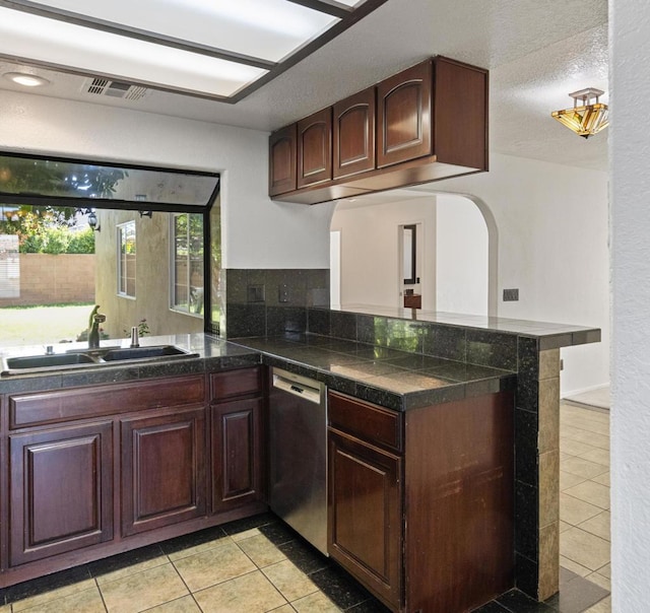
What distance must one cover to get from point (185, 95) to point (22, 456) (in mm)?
1786

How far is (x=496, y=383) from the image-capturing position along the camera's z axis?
6.94 ft

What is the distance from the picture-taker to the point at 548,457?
2.15 meters

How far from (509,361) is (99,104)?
238 centimetres

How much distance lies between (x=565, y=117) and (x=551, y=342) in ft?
4.91

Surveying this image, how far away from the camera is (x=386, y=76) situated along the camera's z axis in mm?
2434

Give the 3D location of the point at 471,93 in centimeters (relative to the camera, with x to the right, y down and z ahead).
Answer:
(64, -93, 235)

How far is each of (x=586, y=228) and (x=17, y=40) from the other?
510 cm

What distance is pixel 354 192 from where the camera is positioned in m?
3.01

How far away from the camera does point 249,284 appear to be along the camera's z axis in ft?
11.0

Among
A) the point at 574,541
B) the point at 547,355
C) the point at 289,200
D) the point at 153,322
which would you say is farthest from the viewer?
the point at 153,322

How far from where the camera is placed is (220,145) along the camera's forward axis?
3.21 meters

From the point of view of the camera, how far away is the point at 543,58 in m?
2.47

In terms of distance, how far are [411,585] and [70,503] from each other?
1473 mm

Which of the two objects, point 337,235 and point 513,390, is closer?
point 513,390

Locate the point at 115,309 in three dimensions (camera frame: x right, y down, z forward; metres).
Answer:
(-1.54, 0.02, 3.94)

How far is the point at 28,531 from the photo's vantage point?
224 cm

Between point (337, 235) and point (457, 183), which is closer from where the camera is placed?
point (457, 183)

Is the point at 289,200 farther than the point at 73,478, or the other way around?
the point at 289,200

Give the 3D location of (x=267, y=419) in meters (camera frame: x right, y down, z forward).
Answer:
(-0.30, 0.60, 2.83)

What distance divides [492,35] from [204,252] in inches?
89.4

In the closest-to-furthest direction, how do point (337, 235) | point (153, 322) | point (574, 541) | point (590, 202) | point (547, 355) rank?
1. point (547, 355)
2. point (574, 541)
3. point (153, 322)
4. point (590, 202)
5. point (337, 235)

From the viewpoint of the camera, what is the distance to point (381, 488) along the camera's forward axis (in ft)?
6.57
